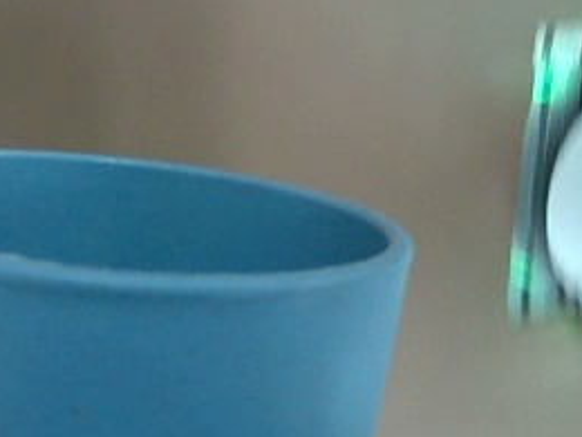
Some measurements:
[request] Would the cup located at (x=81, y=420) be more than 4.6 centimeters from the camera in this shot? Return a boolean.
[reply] True
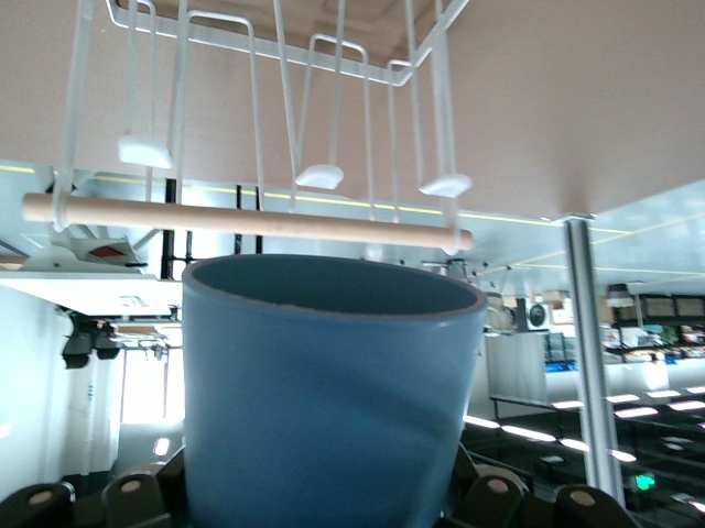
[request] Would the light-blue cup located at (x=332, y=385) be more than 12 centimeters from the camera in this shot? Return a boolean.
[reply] False
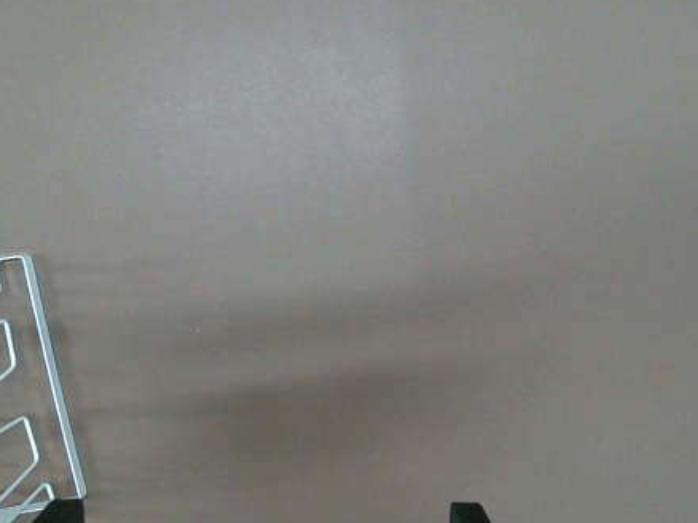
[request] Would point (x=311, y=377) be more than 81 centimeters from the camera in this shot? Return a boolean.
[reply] False
